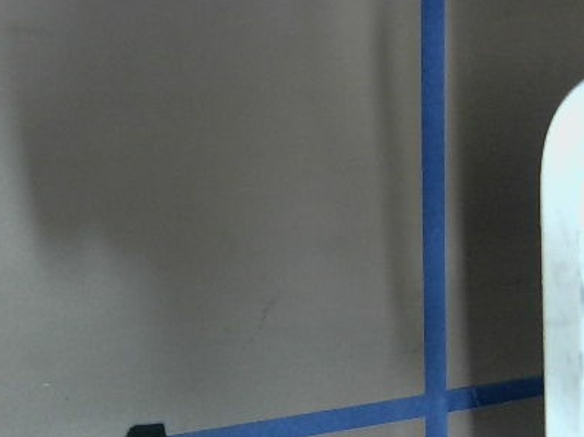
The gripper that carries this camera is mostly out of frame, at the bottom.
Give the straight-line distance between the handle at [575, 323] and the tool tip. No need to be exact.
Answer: 0.06 metres
